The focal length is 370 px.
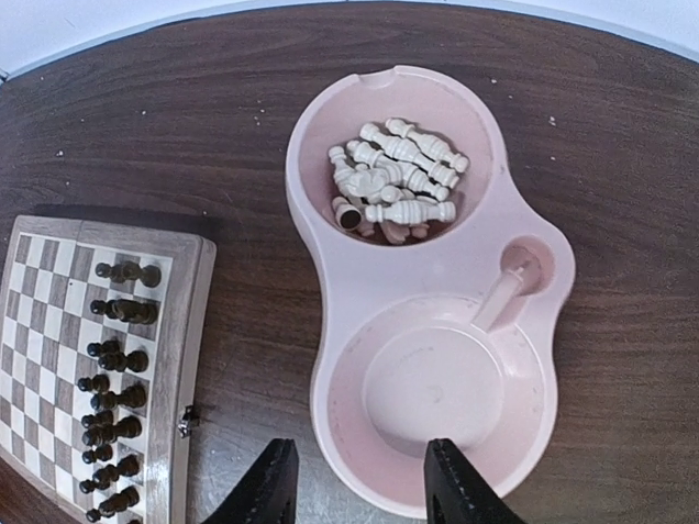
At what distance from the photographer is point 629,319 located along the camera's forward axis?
0.722ft

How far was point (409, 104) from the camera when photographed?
0.252 m

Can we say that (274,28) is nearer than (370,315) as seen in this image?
No

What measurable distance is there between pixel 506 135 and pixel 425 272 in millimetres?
145

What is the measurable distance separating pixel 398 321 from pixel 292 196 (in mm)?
99

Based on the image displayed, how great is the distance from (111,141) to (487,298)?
0.387m

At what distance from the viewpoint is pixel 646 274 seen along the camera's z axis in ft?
0.733

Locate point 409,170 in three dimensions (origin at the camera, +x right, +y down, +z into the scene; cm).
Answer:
(4.1, -6.2, 24.8)

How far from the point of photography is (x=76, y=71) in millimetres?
378

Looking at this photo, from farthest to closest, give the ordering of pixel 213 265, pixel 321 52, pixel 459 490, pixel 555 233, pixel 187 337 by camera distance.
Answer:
1. pixel 321 52
2. pixel 213 265
3. pixel 187 337
4. pixel 555 233
5. pixel 459 490

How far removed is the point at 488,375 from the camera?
21.8cm

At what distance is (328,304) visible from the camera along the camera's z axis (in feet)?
0.680

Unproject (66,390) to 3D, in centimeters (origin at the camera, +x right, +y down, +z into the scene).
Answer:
(-25.5, 11.6, 25.5)

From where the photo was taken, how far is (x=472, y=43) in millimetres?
284

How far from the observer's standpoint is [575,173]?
0.248m

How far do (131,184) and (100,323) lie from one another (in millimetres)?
136

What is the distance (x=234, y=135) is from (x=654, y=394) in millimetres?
404

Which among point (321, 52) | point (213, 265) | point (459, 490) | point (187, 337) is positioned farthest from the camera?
point (321, 52)

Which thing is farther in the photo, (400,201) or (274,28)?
(274,28)

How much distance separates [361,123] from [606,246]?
20.7 cm

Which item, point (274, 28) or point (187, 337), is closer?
point (187, 337)

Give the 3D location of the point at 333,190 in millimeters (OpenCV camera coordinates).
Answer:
(-11, -51, 265)

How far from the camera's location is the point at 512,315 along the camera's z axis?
0.625 feet
